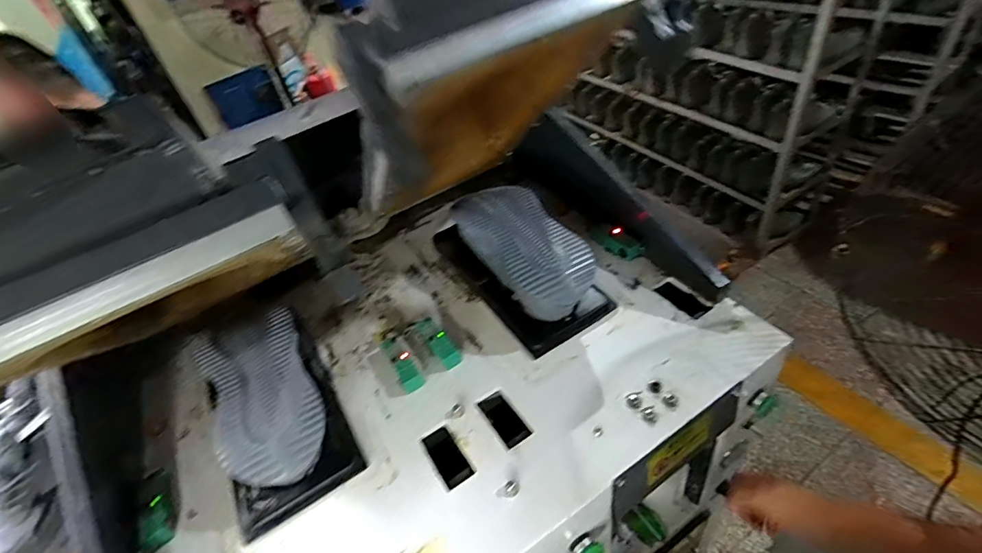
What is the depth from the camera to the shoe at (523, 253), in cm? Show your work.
Edge pixels: (479, 191), (583, 308)
True span parallel to the image plane: about 23.4 cm
Span in pixels = sqrt((583 - 479)^2 + (308 - 191)^2) = 157 px
Focal length: about 480 px
Distance from the camera = focal length * true span / span in pixels = 480 * 23.4 / 157 = 71.5 cm
